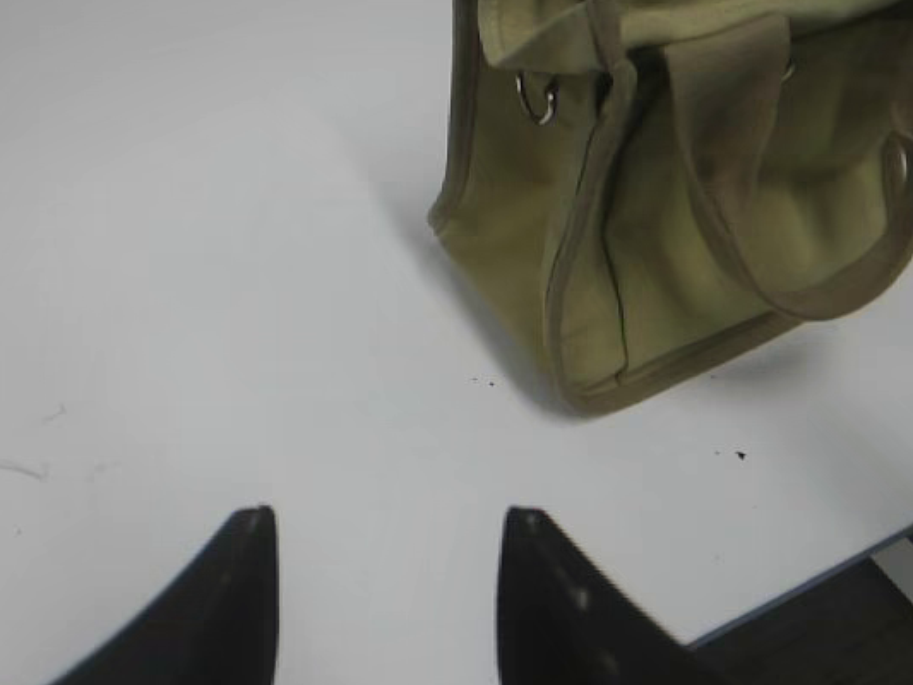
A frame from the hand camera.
The TCP, moving up or down in the tool frame to center on the bag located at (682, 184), needs to go 2 cm up.
Compared with the fingertips, the bag sits off to the side by 11 cm to the right.
